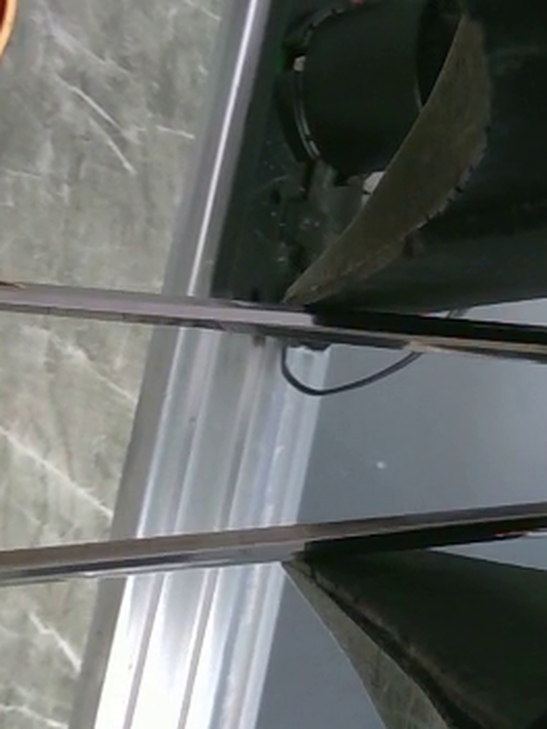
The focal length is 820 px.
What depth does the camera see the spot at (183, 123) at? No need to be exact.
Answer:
Approx. 296 millimetres.
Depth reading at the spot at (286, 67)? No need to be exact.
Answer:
Approx. 319 millimetres.
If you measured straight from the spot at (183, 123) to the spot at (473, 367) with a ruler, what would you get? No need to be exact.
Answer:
Approx. 244 millimetres.
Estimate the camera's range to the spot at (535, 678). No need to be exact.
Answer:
Approx. 79 millimetres.
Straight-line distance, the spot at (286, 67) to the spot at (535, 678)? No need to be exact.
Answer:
Approx. 281 millimetres.
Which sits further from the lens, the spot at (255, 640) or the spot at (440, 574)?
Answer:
The spot at (255, 640).
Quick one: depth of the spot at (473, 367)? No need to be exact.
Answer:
Approx. 471 millimetres.
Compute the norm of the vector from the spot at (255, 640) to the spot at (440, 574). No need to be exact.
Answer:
Approx. 237 millimetres.
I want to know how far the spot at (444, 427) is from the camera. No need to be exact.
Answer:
Approx. 448 millimetres.
